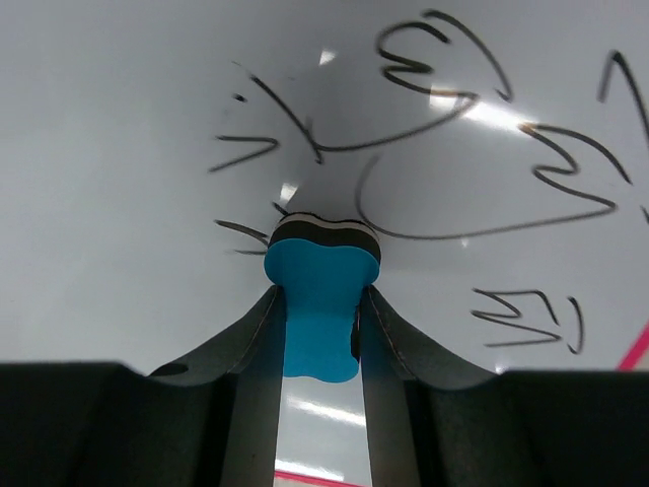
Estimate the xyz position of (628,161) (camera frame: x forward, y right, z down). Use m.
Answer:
(0.137, 0.106, -0.030)

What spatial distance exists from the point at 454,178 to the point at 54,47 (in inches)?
5.98

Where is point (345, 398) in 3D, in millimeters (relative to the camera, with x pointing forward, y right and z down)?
(204, 9, 78)

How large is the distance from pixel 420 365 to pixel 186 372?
0.144 ft

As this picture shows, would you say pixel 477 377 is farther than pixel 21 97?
No

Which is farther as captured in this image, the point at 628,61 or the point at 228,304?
the point at 228,304

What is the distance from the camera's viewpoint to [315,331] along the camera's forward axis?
0.145 metres

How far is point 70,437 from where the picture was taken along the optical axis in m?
0.030

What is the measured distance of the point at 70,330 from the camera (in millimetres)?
203

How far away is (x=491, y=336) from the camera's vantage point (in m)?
0.176

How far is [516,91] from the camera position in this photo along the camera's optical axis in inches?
5.15

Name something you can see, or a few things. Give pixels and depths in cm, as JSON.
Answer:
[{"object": "whiteboard", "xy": [122, 122], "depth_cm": 14.9}, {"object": "blue eraser", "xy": [321, 266], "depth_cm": 13.2}]

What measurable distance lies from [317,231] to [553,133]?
0.089 m

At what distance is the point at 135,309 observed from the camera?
0.629ft

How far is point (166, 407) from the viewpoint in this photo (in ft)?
0.143

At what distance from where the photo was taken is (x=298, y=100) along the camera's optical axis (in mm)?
137

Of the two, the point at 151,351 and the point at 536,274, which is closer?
the point at 536,274

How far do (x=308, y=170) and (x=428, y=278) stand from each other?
0.219 ft
